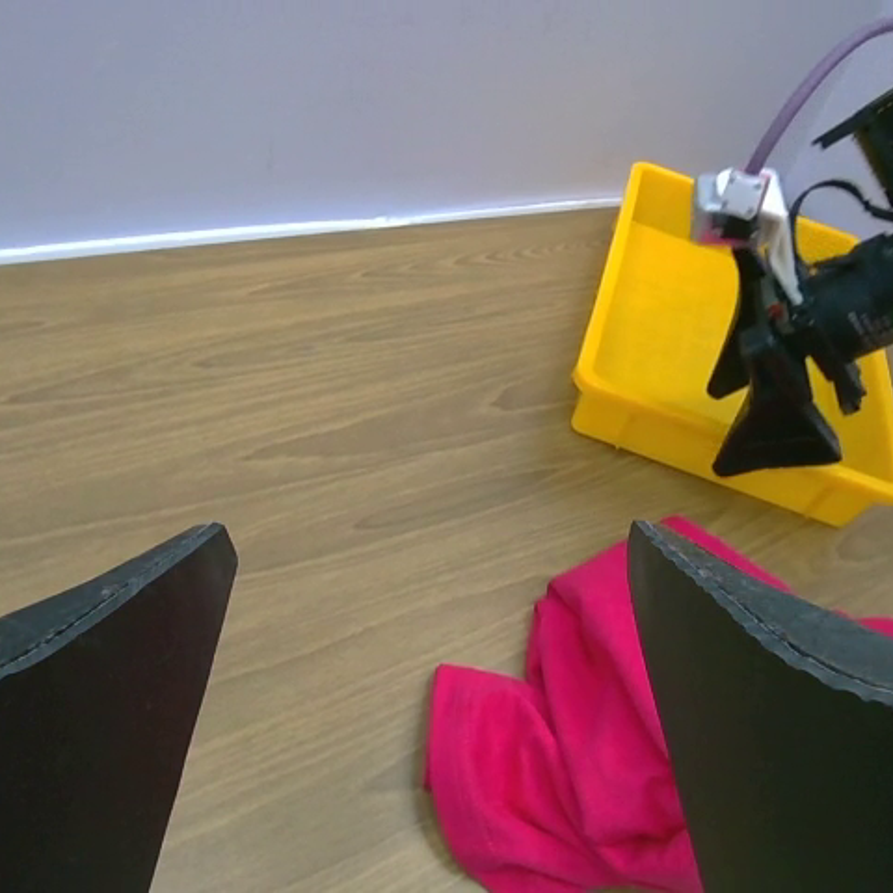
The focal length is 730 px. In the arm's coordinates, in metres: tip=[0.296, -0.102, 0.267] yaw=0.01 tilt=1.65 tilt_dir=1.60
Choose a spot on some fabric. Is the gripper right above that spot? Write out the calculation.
Fabric: pixel (549, 780)
Where the gripper would land: (339, 871)
Gap right in the picture ≈ 0.093 m
Gap up in the picture ≈ 0.036 m
Picture right, in the arm's axes = (cos(yaw), sin(yaw)) = (cos(0.01), sin(0.01)) = (1.000, 0.010)
Picture up, in the arm's axes = (-sin(yaw), cos(yaw)) = (-0.010, 1.000)
Move = gap right × picture right + gap up × picture up = 0.093 × (1.000, 0.010) + 0.036 × (-0.010, 1.000) = (0.093, 0.037) m
Goal = tip + move = (0.296, -0.102) + (0.093, 0.037) = (0.389, -0.065) m
Length of the move = √(0.093² + 0.037²) = 0.100 m
Lined up (within 0.02 m)? 0.100 ≥ 0.02, so no
